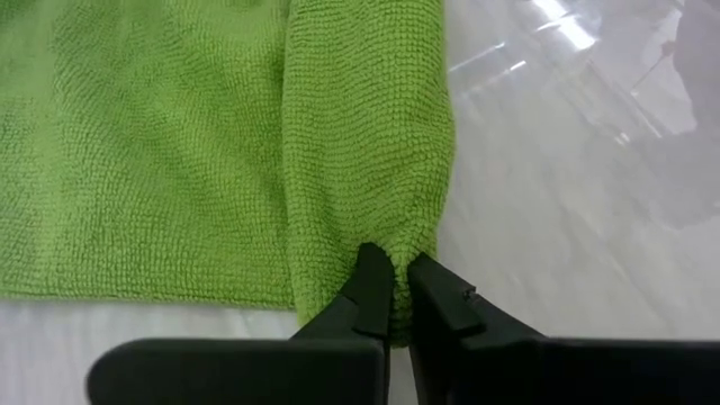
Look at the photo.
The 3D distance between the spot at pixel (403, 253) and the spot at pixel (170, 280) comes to 70 millimetres.
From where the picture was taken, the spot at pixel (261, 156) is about 121 millimetres away.
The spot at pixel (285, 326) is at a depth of 108 millimetres.
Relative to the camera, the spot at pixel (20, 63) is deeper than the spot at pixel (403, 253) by 42 millimetres.
